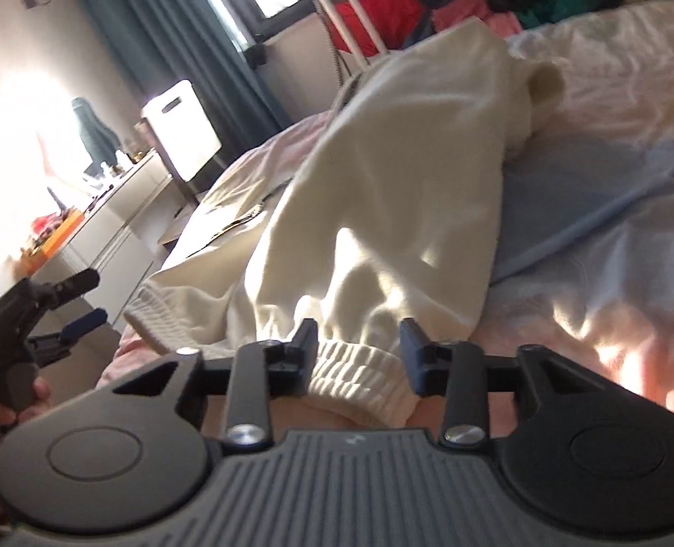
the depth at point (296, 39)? The distance from the camera to point (296, 39) comes out to 1.58 m.
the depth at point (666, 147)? The distance from the camera to point (666, 147) comes out to 0.24 m.
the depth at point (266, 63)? The distance from the camera to point (266, 63) comes out to 1.70 m.
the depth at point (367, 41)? The distance from the camera to point (367, 41) comes out to 1.22 m.
